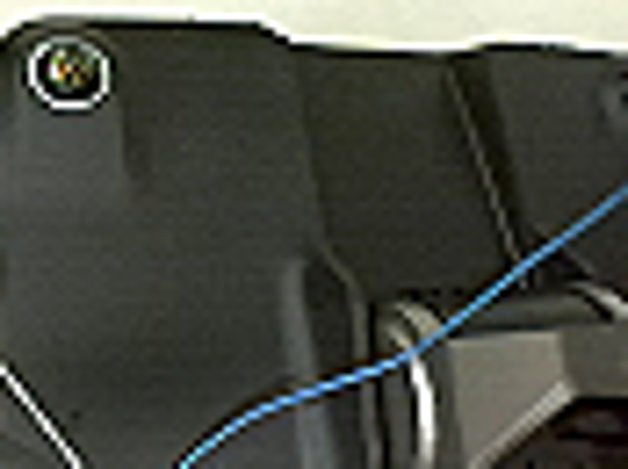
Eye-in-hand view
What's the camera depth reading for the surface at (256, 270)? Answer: 0.449 metres
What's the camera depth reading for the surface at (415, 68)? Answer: 0.611 metres
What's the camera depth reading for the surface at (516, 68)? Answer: 0.604 metres
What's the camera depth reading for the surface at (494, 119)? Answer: 0.584 metres
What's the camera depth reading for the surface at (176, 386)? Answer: 0.415 metres
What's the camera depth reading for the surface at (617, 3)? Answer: 1.056 metres
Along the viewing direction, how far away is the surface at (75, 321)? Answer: 0.417 metres
